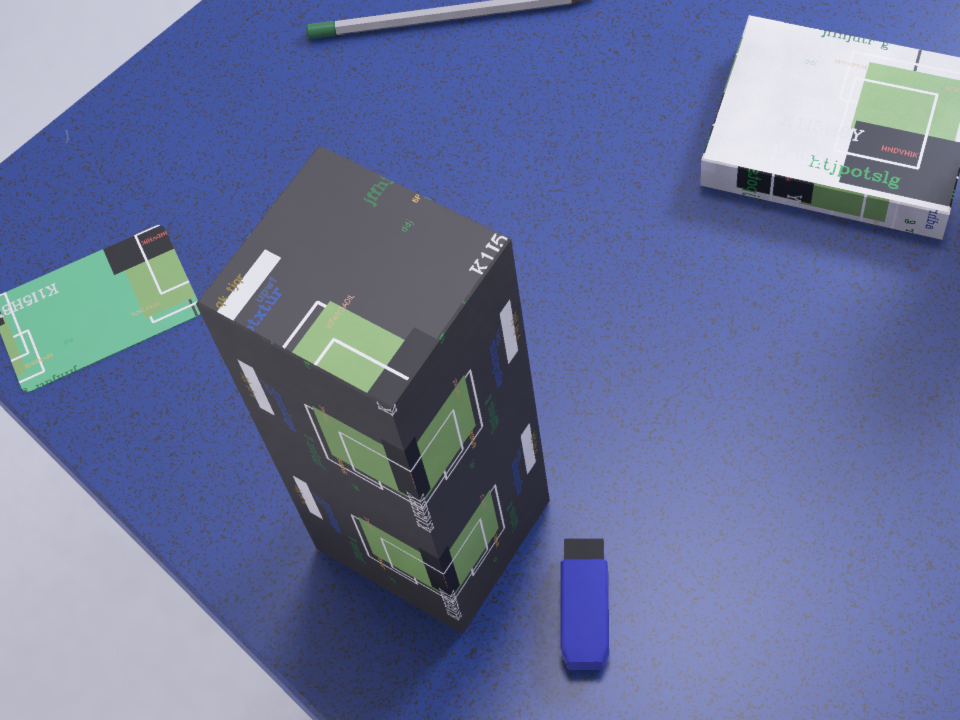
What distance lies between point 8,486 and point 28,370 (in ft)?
3.018

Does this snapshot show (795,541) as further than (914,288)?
No

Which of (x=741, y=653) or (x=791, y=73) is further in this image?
(x=791, y=73)

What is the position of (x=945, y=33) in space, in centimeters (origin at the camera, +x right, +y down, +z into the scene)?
(21.7, -15.2, 78.8)

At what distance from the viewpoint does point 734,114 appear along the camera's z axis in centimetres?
75.2

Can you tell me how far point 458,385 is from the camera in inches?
21.04

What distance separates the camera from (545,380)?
72.4 cm

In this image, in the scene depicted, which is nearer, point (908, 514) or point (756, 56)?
point (908, 514)

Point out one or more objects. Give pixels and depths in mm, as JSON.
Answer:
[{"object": "card", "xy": [95, 308], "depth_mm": 761}, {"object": "box", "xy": [839, 127], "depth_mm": 743}]

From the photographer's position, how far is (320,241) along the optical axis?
52.1 cm

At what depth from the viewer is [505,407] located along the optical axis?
0.587 m

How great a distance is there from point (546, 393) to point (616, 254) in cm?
7.5

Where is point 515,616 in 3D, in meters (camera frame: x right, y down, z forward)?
(0.014, 0.103, 0.676)

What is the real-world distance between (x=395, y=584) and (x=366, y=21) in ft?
0.959

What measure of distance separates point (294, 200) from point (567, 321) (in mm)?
231

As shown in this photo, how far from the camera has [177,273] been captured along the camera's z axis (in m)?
0.765

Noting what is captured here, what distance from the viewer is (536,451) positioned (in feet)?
2.120

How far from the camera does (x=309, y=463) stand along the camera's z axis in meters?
0.593
